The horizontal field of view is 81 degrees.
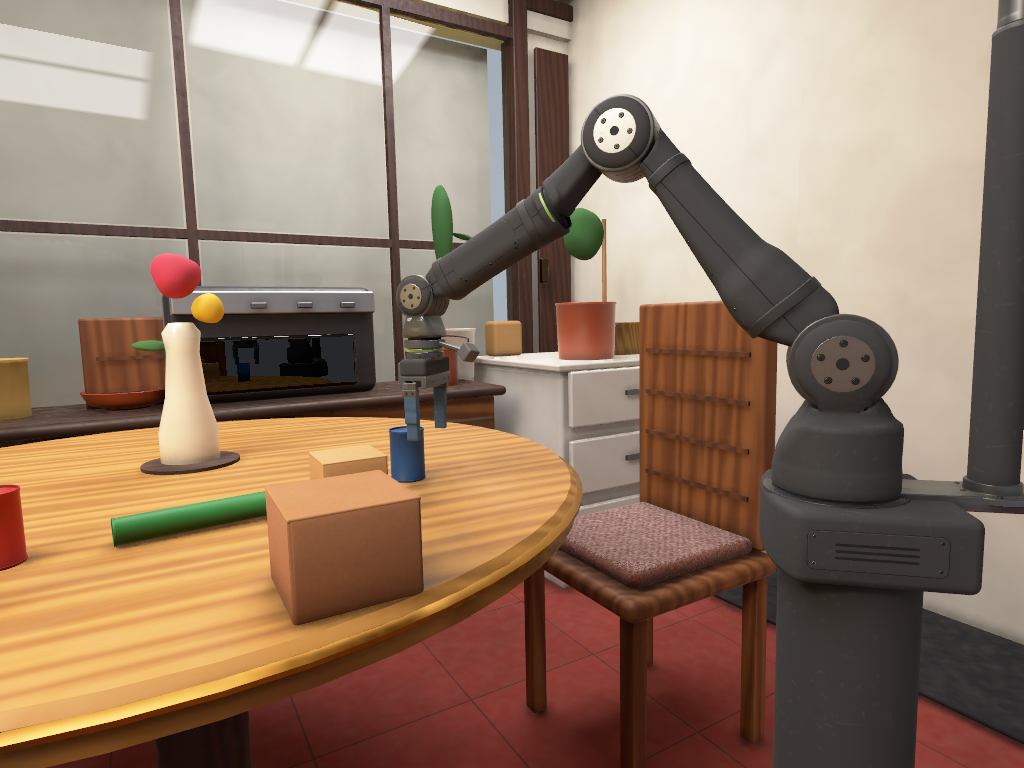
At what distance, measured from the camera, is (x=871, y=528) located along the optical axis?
693 millimetres

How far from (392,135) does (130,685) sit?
3080 millimetres

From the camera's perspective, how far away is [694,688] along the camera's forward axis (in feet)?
5.782

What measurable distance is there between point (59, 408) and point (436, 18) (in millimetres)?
2589

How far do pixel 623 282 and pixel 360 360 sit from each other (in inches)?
69.16

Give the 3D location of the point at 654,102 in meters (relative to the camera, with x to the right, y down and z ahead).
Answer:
(0.742, -1.466, 3.141)

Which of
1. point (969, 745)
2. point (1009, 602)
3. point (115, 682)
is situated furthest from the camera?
point (1009, 602)

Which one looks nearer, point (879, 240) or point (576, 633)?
point (576, 633)

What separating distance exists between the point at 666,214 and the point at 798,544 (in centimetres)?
267.5

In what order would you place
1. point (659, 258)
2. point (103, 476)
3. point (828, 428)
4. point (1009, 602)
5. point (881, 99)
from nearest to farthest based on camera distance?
1. point (828, 428)
2. point (103, 476)
3. point (1009, 602)
4. point (881, 99)
5. point (659, 258)

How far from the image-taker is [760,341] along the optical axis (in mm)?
1437

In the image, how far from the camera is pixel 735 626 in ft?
6.917

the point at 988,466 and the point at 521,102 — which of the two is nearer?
the point at 988,466

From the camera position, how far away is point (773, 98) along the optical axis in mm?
2553

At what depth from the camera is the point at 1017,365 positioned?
713 mm

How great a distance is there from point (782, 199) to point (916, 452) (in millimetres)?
1139

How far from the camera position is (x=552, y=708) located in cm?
168.7

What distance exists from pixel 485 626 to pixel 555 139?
9.243 feet

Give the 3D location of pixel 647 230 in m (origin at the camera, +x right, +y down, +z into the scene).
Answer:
(0.731, -0.828, 3.252)

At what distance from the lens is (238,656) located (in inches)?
20.05

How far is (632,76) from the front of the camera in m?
3.265

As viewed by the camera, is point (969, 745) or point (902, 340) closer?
point (969, 745)

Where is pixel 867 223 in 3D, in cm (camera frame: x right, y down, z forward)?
(133.1, -60.1, 225.7)
